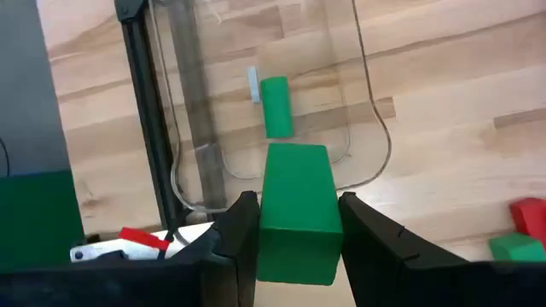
<question>How far does the camera sit from the green block at 296,205 (cm)? Just the number.</question>
<answer>10.0</answer>
<question>What depth does the camera see the surface at 128,149 at (cm)? Just the number.</question>
<answer>33.1</answer>
<question>At what distance from the camera does the surface at 489,168 appear (cm)? Just the number.</question>
<answer>28.6</answer>
<question>If you measured straight from the surface at 348,85 to the green block at 296,205 with a ruler, what would you get (cm)? Just the number.</question>
<answer>23.2</answer>
<question>Compared to the surface at 43,14, how much farther from the lens is the surface at 19,86 (cm)? Just the number.</question>
<answer>97.2</answer>
<question>I want the one farther from the camera, the surface at 337,217 or the surface at 348,85.</question>
<answer>surface at 348,85</answer>
